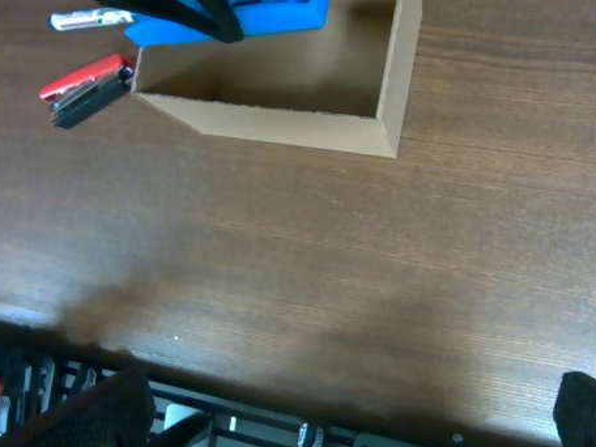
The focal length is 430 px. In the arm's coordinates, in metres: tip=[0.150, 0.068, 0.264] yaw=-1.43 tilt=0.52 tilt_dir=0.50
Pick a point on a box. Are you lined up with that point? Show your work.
Box: at (305, 89)
Going straight down, the gripper lands at: (418, 292)
Offset right in the image ~ -0.105 m
Offset up in the image ~ 0.186 m
Image right, in the arm's axes = (cos(yaw), sin(yaw)) = (cos(-1.43), sin(-1.43)) = (0.140, -0.990)
Image up, in the arm's axes = (-sin(yaw), cos(yaw)) = (0.990, 0.140)
Move = offset right * image right + offset up * image up = -0.105 * (0.140, -0.990) + 0.186 * (0.990, 0.140) = (0.169, 0.130) m
New position = tip + move = (0.150, 0.068) + (0.169, 0.130) = (0.319, 0.198) m
Length of the move = sqrt(0.169**2 + 0.130**2) = 0.213 m
Lined up (within 0.02 m)? 0.213 >= 0.02, so no
